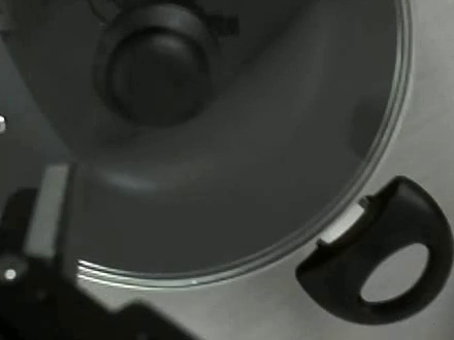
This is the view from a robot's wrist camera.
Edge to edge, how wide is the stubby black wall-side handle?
2.2 inches.
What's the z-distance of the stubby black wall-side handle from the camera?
15.5 inches.
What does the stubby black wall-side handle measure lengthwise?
3.2 inches.
